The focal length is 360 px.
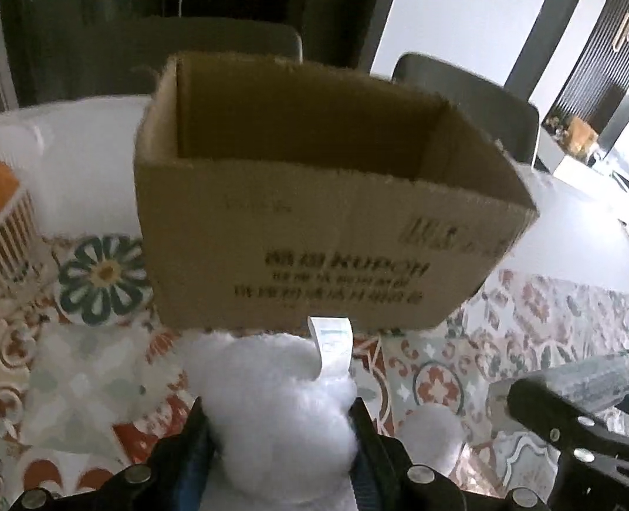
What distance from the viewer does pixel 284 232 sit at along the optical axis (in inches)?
7.23

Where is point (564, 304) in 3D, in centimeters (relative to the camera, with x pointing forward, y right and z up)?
(39.6, 33.7, -4.8)

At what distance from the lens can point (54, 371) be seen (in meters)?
0.20

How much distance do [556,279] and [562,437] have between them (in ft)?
1.36

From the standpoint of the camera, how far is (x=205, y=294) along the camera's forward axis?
0.717 feet

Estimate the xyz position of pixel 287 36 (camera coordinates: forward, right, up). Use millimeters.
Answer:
(475, -31, 337)

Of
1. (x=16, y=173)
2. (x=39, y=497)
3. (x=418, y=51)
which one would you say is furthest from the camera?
(x=418, y=51)

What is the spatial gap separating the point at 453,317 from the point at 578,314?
0.24 m

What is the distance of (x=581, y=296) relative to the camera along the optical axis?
1.380ft

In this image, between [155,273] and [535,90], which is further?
[535,90]

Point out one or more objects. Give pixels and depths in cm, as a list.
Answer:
- plush [283,434]: 8.6 cm
- box [318,246]: 19.5 cm

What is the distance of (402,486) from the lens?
0.07 m

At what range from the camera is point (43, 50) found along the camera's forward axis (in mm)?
897

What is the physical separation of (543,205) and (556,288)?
21.1cm

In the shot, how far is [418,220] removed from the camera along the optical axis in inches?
7.38

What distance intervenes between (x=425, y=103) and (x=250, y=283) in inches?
8.45

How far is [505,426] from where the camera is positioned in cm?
14.0

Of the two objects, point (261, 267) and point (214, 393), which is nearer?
point (214, 393)
